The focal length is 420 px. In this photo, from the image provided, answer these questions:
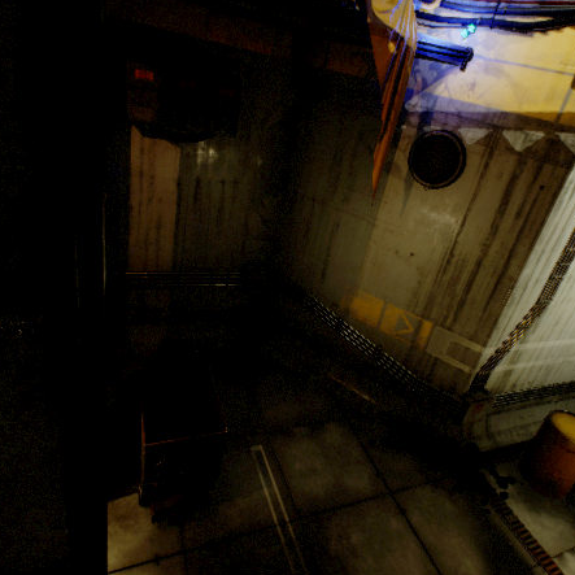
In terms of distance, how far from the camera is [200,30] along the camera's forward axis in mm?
5958

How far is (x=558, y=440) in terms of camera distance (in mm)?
6280

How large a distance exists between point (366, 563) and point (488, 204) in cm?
505

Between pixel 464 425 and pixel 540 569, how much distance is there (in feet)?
6.88

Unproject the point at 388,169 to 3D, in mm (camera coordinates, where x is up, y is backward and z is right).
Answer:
(1867, -6395, 1608)

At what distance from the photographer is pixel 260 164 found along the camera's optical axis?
725 cm

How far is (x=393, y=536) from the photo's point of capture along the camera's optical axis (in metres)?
5.65

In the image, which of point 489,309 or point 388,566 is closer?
point 388,566

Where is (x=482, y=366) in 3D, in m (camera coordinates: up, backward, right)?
(-1.28, -6.61, 3.18)

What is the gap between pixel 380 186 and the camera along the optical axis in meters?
6.55

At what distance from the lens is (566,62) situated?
476cm

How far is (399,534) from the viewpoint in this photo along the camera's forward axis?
5.69m

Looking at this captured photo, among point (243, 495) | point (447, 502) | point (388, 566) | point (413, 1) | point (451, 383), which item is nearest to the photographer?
point (413, 1)

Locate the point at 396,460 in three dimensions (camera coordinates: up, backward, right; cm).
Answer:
(-282, -679, 181)

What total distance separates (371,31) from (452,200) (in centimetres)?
258

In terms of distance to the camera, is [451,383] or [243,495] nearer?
[243,495]

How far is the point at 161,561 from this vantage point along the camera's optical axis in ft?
16.3

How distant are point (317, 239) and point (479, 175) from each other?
2937 mm

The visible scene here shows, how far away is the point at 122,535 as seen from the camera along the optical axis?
203 inches

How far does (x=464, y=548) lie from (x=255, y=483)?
3.01m

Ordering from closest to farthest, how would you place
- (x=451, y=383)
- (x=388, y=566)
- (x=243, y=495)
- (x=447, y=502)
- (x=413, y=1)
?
(x=413, y=1) → (x=388, y=566) → (x=243, y=495) → (x=447, y=502) → (x=451, y=383)

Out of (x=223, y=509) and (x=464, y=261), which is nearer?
(x=223, y=509)

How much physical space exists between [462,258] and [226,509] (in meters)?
4.86
